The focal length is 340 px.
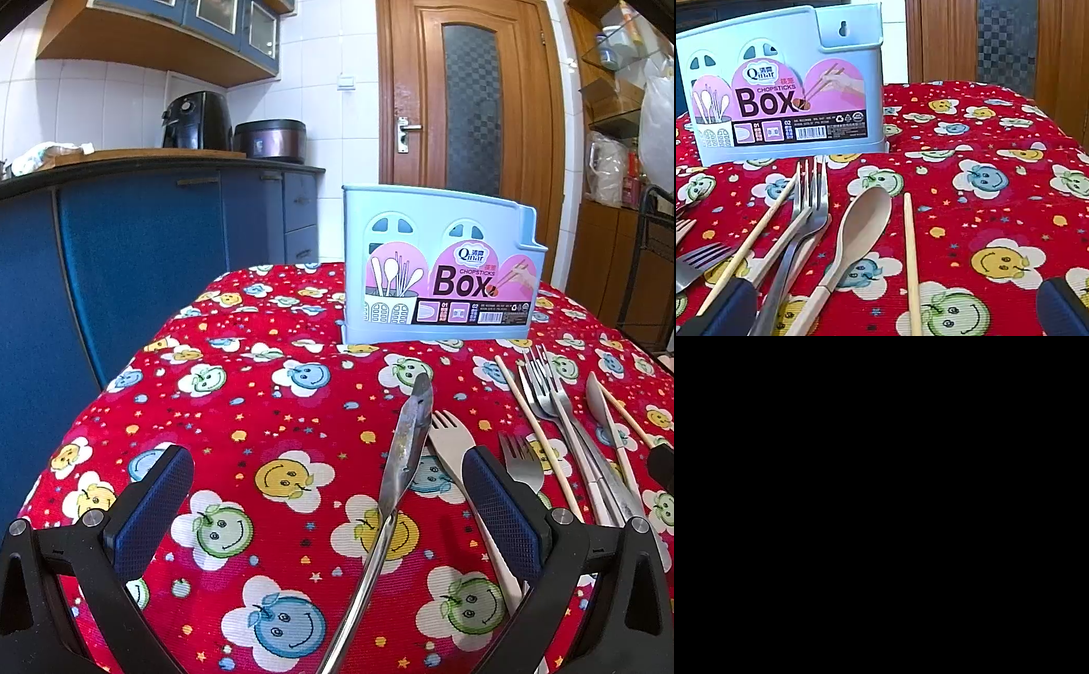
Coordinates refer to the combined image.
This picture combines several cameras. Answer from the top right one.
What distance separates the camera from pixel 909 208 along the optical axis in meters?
0.201

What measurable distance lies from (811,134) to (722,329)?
21.5 centimetres

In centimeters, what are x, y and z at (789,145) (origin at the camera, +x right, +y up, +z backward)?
(-8.0, 1.9, -28.4)

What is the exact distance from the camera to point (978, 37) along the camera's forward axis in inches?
51.24

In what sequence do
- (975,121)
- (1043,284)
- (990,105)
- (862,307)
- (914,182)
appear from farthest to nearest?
(990,105)
(975,121)
(914,182)
(862,307)
(1043,284)

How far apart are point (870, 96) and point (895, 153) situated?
0.167ft

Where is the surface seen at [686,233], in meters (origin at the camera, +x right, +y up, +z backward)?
(-0.133, -0.043, -0.200)

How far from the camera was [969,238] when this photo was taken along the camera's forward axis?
0.179 metres

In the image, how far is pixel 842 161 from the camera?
0.265m

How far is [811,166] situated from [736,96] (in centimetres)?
9.0

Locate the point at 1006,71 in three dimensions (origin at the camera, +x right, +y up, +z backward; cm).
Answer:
(52.0, 41.1, -132.6)

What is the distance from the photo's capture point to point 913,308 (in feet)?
0.446

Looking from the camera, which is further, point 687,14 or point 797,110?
point 687,14

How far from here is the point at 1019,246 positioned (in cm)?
16.6

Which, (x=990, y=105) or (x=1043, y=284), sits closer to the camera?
(x=1043, y=284)

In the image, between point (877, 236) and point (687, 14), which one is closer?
point (877, 236)

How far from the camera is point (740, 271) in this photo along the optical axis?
16.7cm

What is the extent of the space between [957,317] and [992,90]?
39.7cm

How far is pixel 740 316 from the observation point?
91 millimetres

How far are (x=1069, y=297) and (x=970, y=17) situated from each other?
1.397 m

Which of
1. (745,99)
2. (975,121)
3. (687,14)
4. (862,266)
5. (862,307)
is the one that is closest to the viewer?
(862,307)

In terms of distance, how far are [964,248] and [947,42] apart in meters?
1.337

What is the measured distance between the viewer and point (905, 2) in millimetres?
1332
